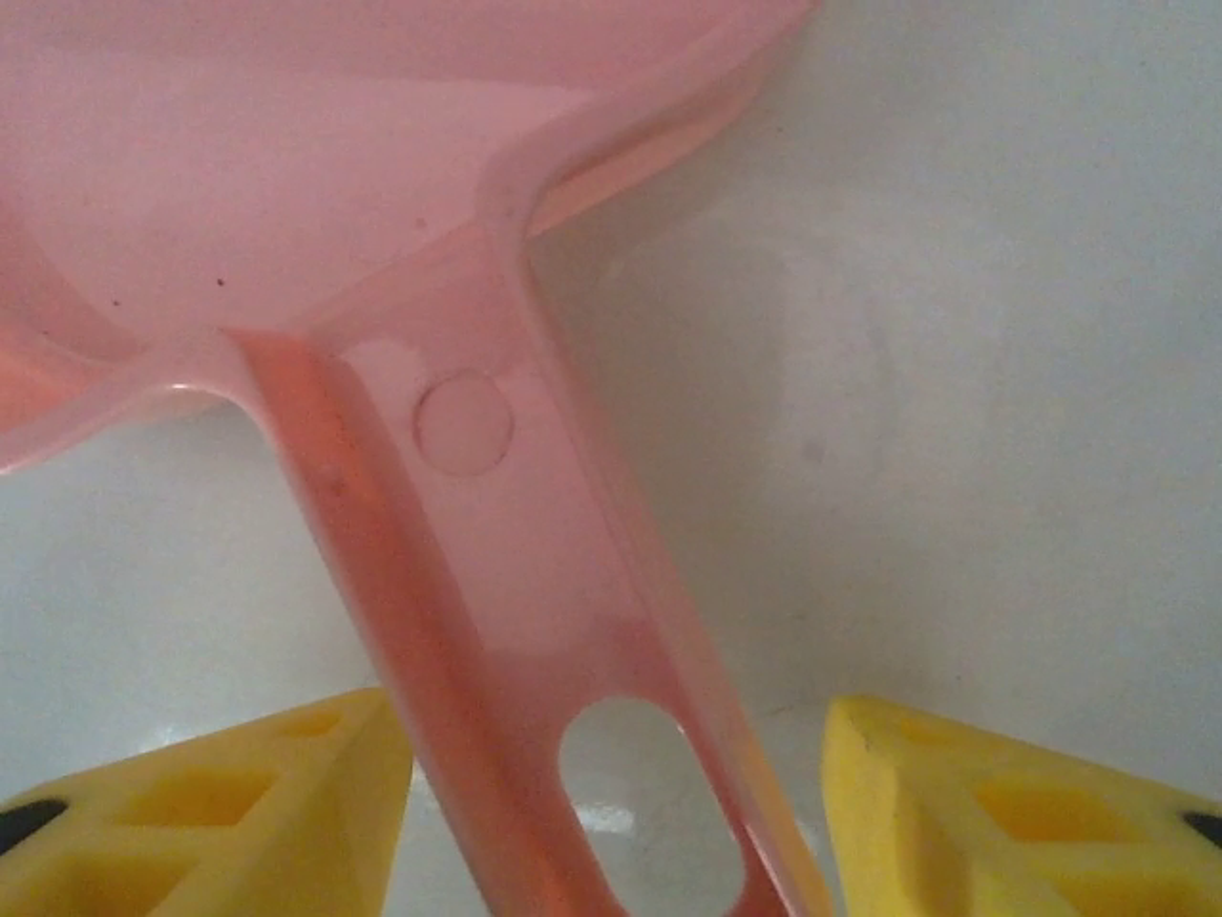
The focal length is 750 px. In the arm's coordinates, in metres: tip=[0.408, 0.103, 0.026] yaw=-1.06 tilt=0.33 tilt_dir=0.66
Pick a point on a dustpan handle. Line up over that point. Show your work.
Dustpan handle: pixel (516, 597)
Where the gripper would land: (621, 694)
Gap right in the image ≈ -0.010 m
Gap up in the image ≈ 0.021 m
Image right, in the arm's axes = (cos(yaw), sin(yaw)) = (cos(-1.06), sin(-1.06)) = (0.489, -0.872)
Image up, in the arm's axes = (-sin(yaw), cos(yaw)) = (0.872, 0.489)
Move = gap right × image right + gap up × image up = -0.010 × (0.489, -0.872) + 0.021 × (0.872, 0.489) = (0.013, 0.019) m
Goal = tip + move = (0.408, 0.103) + (0.013, 0.019) = (0.421, 0.122) m
Length of the move = √(0.013² + 0.019²) = 0.023 m
Lined up before moving (within 0.02 m)? 0.023 ≥ 0.02, so no
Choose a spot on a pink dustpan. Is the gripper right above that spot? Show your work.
Pink dustpan: pixel (273, 205)
Where the gripper would land: (621, 694)
Gap right in the image ≈ -0.045 m
Gap up in the image ≈ 0.065 m
Image right, in the arm's axes = (cos(yaw), sin(yaw)) = (cos(-1.06), sin(-1.06)) = (0.489, -0.872)
Image up, in the arm's axes = (-sin(yaw), cos(yaw)) = (0.872, 0.489)
Move = gap right × image right + gap up × image up = -0.045 × (0.489, -0.872) + 0.065 × (0.872, 0.489) = (0.035, 0.071) m
Goal = tip + move = (0.408, 0.103) + (0.035, 0.071) = (0.443, 0.174) m
Length of the move = √(0.035² + 0.071²) = 0.079 m
Lined up (within 0.02 m)? 0.079 ≥ 0.02, so no
